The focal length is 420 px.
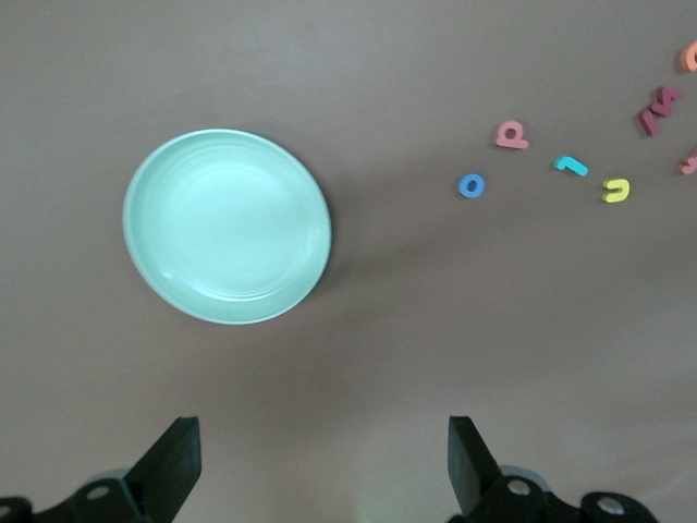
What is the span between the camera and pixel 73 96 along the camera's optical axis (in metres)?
0.39

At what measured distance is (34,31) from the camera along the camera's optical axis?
1.207 feet

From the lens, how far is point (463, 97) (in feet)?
1.33

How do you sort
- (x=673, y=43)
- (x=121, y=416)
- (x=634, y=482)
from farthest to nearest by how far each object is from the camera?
(x=634, y=482) > (x=121, y=416) > (x=673, y=43)

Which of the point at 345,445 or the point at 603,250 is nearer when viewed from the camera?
the point at 603,250

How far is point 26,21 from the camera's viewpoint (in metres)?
0.36

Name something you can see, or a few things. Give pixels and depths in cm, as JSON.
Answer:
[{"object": "green plate", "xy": [227, 228], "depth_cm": 43.3}]

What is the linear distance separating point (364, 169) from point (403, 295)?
0.15 meters

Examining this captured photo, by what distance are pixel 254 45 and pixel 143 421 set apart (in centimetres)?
44.3

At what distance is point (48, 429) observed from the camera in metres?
0.51

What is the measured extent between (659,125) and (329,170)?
338mm

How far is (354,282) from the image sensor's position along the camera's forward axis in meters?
0.46

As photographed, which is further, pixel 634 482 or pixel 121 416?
pixel 634 482

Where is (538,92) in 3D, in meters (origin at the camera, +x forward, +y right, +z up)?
(0.408, 0.182, 0.170)

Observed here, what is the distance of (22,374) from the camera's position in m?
0.48

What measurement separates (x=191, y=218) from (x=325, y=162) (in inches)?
5.80

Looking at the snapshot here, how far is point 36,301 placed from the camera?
0.45 metres

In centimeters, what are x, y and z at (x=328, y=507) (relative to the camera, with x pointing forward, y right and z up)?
(57.4, -3.2, -33.0)
